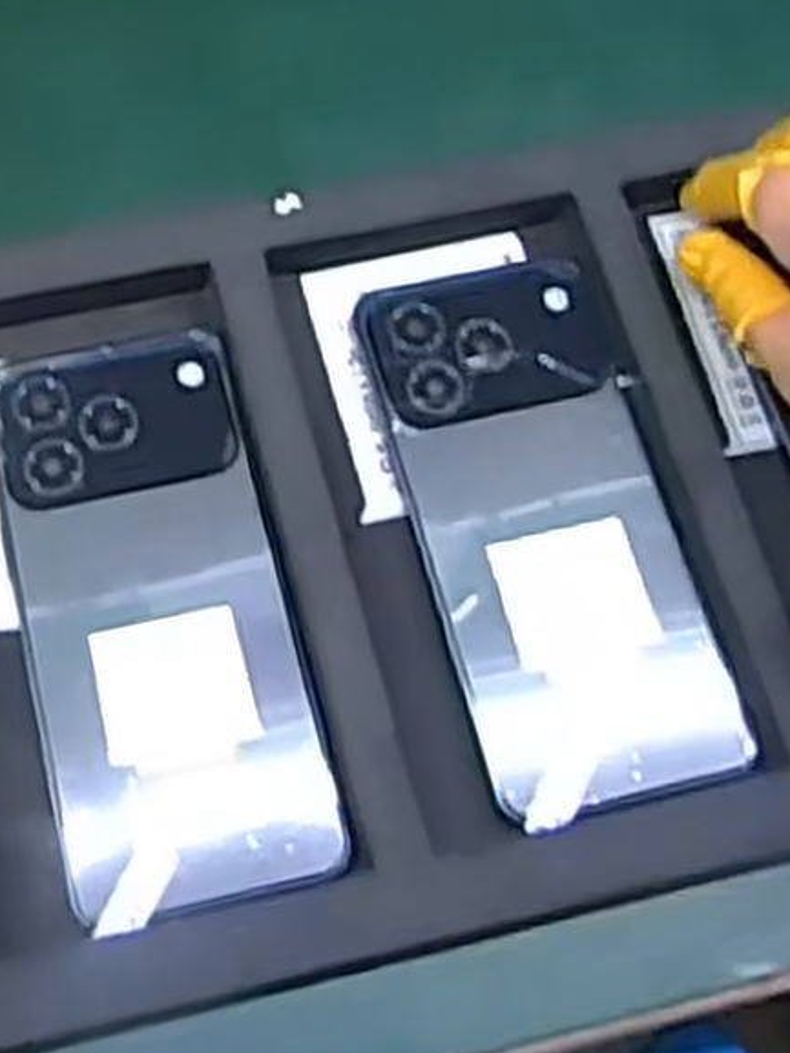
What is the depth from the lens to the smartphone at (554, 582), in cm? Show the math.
Opposite edges: (472, 271), (633, 800)
Real size across the line of sight ≈ 16.1 cm
Size in pixels = sqrt((633 - 472)^2 + (800 - 271)^2) = 553 px
Focal length ≈ 1460 px
Distance = focal length * real size / size in pixels = 1460 * 16.1 / 553 = 42.5 cm
